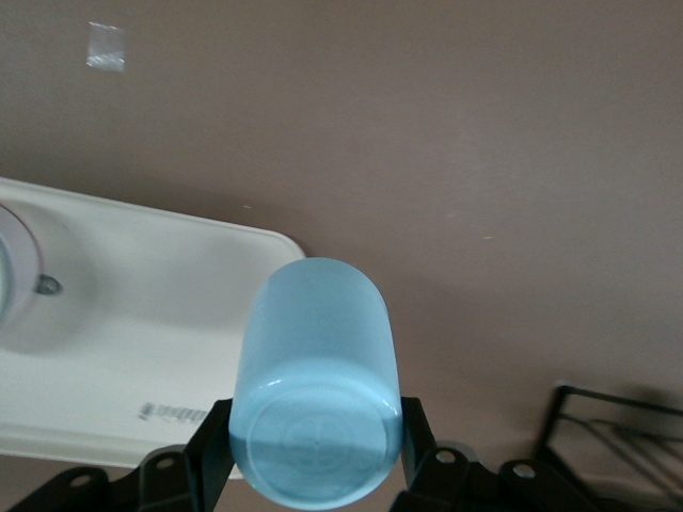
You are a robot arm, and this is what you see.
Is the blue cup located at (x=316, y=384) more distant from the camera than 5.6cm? Yes
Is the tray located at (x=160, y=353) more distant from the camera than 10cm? Yes
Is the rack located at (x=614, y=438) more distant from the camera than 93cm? No
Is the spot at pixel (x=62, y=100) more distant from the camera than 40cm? No
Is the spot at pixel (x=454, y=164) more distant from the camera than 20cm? Yes
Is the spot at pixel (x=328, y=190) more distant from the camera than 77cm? No
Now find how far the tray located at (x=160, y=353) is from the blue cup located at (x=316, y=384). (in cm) That's roughly 25.7cm.
